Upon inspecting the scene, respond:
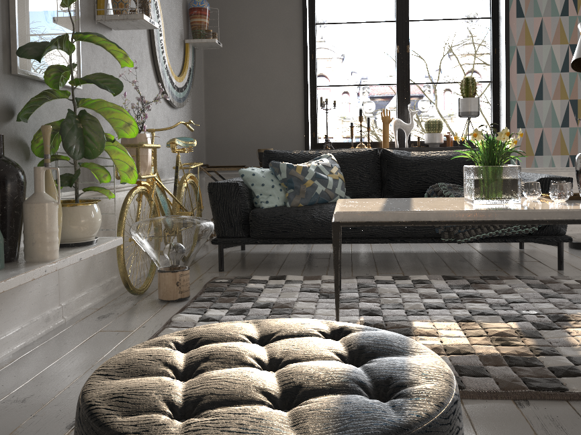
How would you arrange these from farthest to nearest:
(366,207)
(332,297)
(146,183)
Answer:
(146,183) > (332,297) > (366,207)

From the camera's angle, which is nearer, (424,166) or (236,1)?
(424,166)

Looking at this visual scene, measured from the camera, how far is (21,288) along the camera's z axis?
2.47 meters

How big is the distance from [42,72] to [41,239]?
871 mm

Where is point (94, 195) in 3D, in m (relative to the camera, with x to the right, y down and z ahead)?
(-1.02, -0.12, 3.12)

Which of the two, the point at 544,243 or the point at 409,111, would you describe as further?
the point at 409,111

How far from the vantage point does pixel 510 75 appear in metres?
5.17

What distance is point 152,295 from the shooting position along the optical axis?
10.8 feet

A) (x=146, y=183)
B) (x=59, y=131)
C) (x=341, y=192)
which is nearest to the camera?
(x=59, y=131)

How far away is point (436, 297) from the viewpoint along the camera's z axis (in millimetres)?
3029

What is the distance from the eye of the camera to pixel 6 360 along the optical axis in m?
2.30

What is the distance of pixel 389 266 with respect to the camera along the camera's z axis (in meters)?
3.94

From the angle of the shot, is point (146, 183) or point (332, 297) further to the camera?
point (146, 183)

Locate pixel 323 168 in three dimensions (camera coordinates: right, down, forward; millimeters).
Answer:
(228, -342, 4096)

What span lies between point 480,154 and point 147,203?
7.22 ft

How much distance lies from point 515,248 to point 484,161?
2.04 meters

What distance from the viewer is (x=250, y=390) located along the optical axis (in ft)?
3.47

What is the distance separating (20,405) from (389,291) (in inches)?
73.4

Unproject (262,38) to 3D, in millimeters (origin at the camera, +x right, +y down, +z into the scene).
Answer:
(-253, -1640, 5346)

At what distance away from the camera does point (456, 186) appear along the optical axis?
3.98 m

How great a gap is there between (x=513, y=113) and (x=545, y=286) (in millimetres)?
2460

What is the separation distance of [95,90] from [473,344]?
2254mm

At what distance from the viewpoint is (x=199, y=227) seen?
3.01 m
